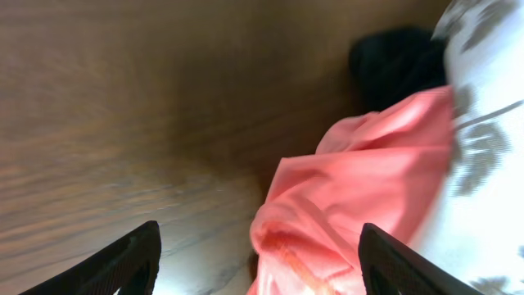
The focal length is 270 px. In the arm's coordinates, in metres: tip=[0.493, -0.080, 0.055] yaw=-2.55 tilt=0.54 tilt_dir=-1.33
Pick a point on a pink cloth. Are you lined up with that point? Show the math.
Pink cloth: pixel (368, 180)
Going straight down, the gripper lands at: (238, 212)
Offset right in the image ≈ 0.053 m
Offset up in the image ≈ 0.021 m
Image right, in the arm's axes = (cos(yaw), sin(yaw)) = (cos(-2.55), sin(-2.55)) = (-0.830, -0.558)
Image up, in the arm's axes = (-sin(yaw), cos(yaw)) = (0.558, -0.830)
Move = offset right * image right + offset up * image up = 0.053 * (-0.830, -0.558) + 0.021 * (0.558, -0.830) = (-0.032, -0.047) m
Target = tip + move = (0.493, -0.080) + (-0.032, -0.047) = (0.461, -0.127) m
Distance to move = sqrt((-0.032)^2 + (-0.047)^2) = 0.057 m
Lined up (within 0.02 m)? 0.057 >= 0.02, so no
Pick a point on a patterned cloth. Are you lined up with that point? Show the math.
Patterned cloth: pixel (470, 236)
Going straight down, the gripper lands at: (238, 212)
Offset right in the image ≈ 0.078 m
Offset up in the image ≈ 0.001 m
Image right, in the arm's axes = (cos(yaw), sin(yaw)) = (cos(-2.55), sin(-2.55)) = (-0.830, -0.558)
Image up, in the arm's axes = (-sin(yaw), cos(yaw)) = (0.558, -0.830)
Move = offset right * image right + offset up * image up = 0.078 * (-0.830, -0.558) + 0.001 * (0.558, -0.830) = (-0.064, -0.044) m
Target = tip + move = (0.493, -0.080) + (-0.064, -0.044) = (0.429, -0.124) m
Distance to move = sqrt((-0.064)^2 + (-0.044)^2) = 0.078 m
Lined up (within 0.02 m)? 0.078 >= 0.02, so no
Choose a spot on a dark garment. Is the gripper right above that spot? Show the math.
Dark garment: pixel (397, 56)
Going straight down, the gripper lands at: (238, 212)
Offset right in the image ≈ 0.090 m
Offset up in the image ≈ 0.091 m
Image right, in the arm's axes = (cos(yaw), sin(yaw)) = (cos(-2.55), sin(-2.55)) = (-0.830, -0.558)
Image up, in the arm's axes = (-sin(yaw), cos(yaw)) = (0.558, -0.830)
Move = offset right * image right + offset up * image up = 0.090 * (-0.830, -0.558) + 0.091 * (0.558, -0.830) = (-0.024, -0.126) m
Target = tip + move = (0.493, -0.080) + (-0.024, -0.126) = (0.469, -0.206) m
Distance to move = sqrt((-0.024)^2 + (-0.126)^2) = 0.128 m
Lined up (within 0.02 m)? 0.128 >= 0.02, so no
